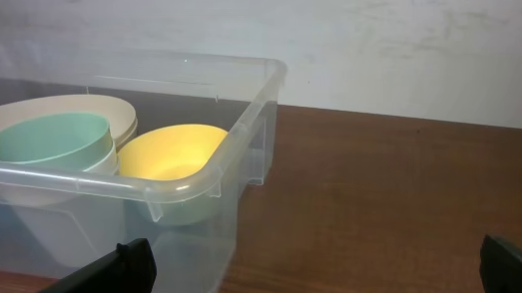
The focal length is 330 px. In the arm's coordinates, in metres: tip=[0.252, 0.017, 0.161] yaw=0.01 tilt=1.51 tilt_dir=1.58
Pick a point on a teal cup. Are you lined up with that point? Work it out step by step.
Teal cup: at (48, 144)
Where the gripper would land if lowered straight down: below the picture
Error right in the picture ≈ -0.212 m
Error up in the picture ≈ 0.159 m
Picture right, in the arm's axes = (cos(yaw), sin(yaw)) = (cos(0.01), sin(0.01)) = (1.000, 0.010)
Picture up, in the arm's axes = (-sin(yaw), cos(yaw)) = (-0.010, 1.000)
Move = error right * picture right + error up * picture up = -0.212 * (1.000, 0.010) + 0.159 * (-0.010, 1.000) = (-0.214, 0.157) m
New position = tip + move = (0.252, 0.017) + (-0.214, 0.157) = (0.038, 0.174) m
Distance to move = sqrt((-0.214)^2 + 0.157^2) = 0.265 m
Lined up (within 0.02 m)? 0.265 >= 0.02, so no
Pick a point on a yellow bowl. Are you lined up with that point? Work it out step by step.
Yellow bowl: at (173, 153)
Where the gripper would land if lowered straight down: below the picture
Error right in the picture ≈ -0.158 m
Error up in the picture ≈ 0.259 m
Picture right, in the arm's axes = (cos(yaw), sin(yaw)) = (cos(0.01), sin(0.01)) = (1.000, 0.010)
Picture up, in the arm's axes = (-sin(yaw), cos(yaw)) = (-0.010, 1.000)
Move = error right * picture right + error up * picture up = -0.158 * (1.000, 0.010) + 0.259 * (-0.010, 1.000) = (-0.161, 0.257) m
New position = tip + move = (0.252, 0.017) + (-0.161, 0.257) = (0.091, 0.274) m
Distance to move = sqrt((-0.161)^2 + 0.257^2) = 0.303 m
Lined up (within 0.02 m)? 0.303 >= 0.02, so no
